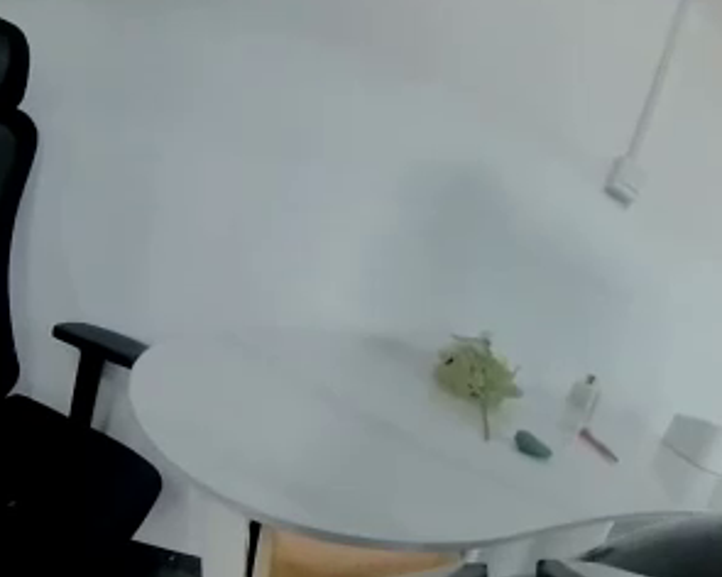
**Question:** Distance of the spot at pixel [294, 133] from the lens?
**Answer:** 77 cm

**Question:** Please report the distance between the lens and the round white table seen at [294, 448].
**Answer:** 30 cm

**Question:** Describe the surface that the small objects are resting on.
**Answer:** They are on a smooth white tabletop with a rounded edge.

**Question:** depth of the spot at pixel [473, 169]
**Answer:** 77 cm

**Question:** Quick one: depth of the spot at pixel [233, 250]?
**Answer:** 78 cm

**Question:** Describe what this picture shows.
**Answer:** A white table with a rounded end holds a pale yellow-green leafy or flower-like item, a small bottle, a dark greenish oval object and a thin reddish object, with a black office chair to the left and a pale wall behind.

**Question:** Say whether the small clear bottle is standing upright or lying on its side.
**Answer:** The small bottle appears to be standing upright.

